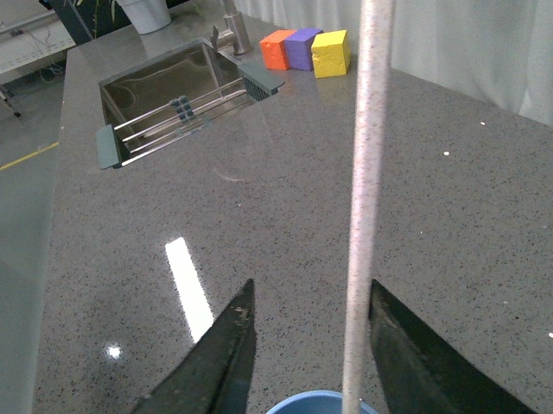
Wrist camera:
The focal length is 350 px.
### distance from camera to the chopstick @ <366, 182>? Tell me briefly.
Estimated at 3.1 inches.

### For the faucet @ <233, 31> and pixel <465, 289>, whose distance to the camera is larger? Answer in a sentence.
That would be the faucet @ <233, 31>.

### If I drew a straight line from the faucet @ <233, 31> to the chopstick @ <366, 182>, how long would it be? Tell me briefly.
Approximately 34.9 inches.

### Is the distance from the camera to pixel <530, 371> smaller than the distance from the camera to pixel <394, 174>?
yes

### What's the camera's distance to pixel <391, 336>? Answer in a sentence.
I'd say 3.1 inches.

